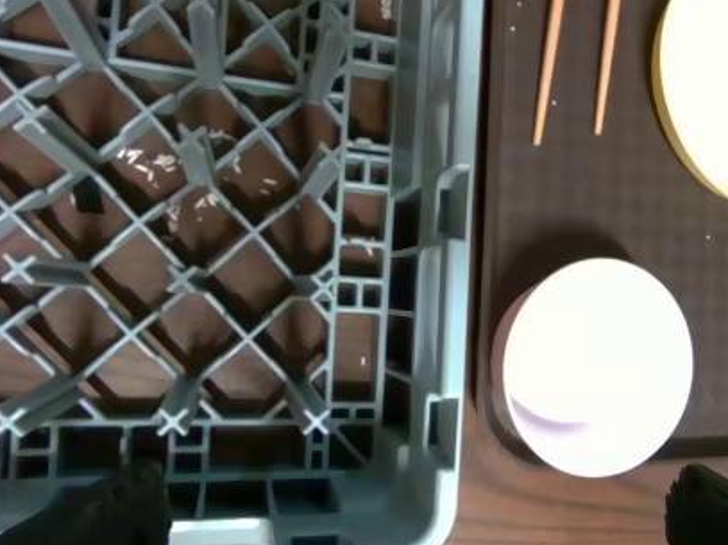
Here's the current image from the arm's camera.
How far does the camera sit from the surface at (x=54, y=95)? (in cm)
Roughly 29.9 cm.

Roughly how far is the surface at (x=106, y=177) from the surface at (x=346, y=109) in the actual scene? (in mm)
Just about 126 mm.

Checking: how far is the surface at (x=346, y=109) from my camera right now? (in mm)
Depth: 317 mm.

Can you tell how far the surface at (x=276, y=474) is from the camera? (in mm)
Close to 303 mm.

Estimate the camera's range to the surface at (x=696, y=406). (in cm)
I'd say 37.1 cm.

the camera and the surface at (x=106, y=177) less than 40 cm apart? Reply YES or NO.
YES

